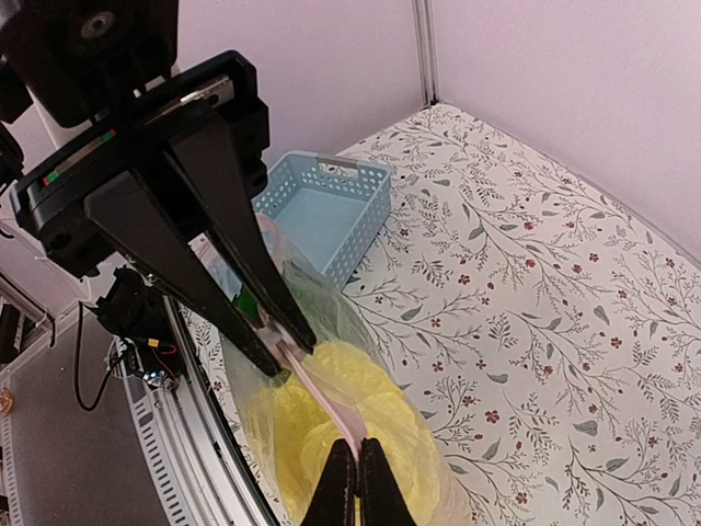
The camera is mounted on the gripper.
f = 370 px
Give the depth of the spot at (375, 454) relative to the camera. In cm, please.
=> Estimated at 8.1 centimeters.
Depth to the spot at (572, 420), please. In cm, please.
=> Close to 36.1 centimeters.
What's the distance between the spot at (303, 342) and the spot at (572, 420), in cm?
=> My estimate is 40.4 centimeters.
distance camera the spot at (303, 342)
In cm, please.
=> The camera is 11.5 centimeters from the spot at (303, 342).
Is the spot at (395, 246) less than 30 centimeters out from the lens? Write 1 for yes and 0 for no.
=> 0
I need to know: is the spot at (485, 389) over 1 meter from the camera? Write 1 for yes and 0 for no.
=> 0
